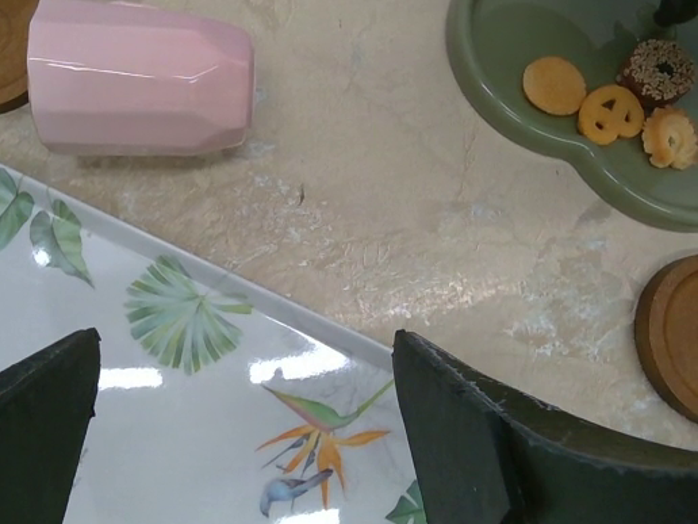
### Measure the width of the pink cup from the image. Roughly is fine.
8 cm.

### Can you estimate how long the pink cup is? Roughly is fine.
11 cm.

### Can you tell how far the pink cup is from the camera? Roughly is fine.
26 cm.

### how far is the pink cup located at (127, 79) from the leaf-patterned tray located at (245, 451) in real life
Roughly is fine.
21 cm.

### The leaf-patterned tray is how far from the camera? Roughly is fine.
30 cm.

